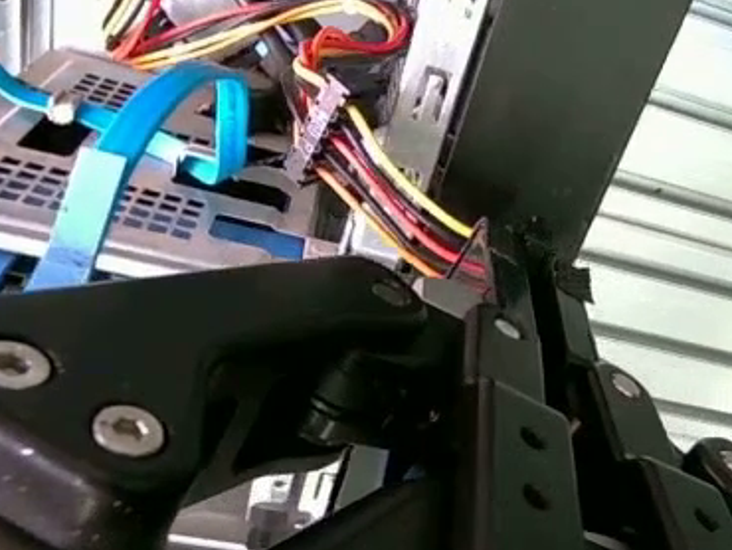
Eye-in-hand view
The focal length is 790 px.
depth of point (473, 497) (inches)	3.1
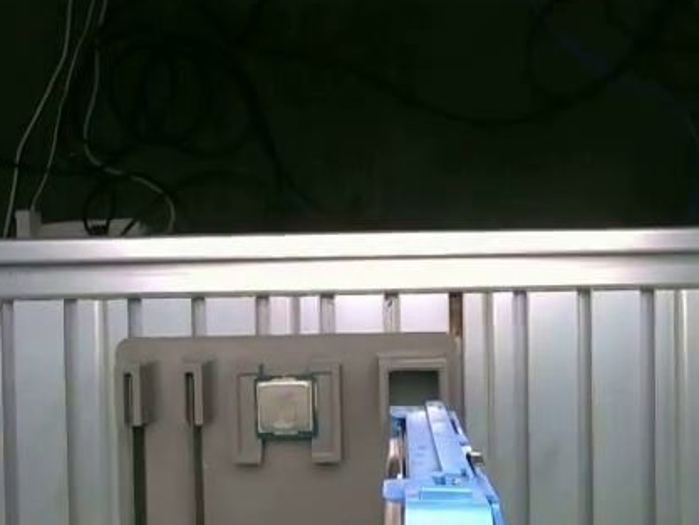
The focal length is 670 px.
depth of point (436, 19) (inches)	49.7
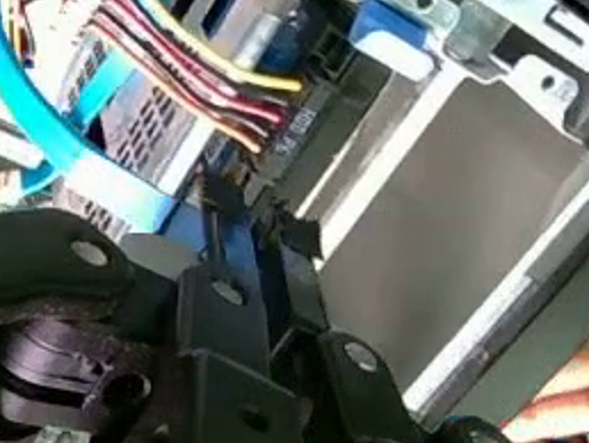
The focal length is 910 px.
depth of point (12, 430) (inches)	4.2
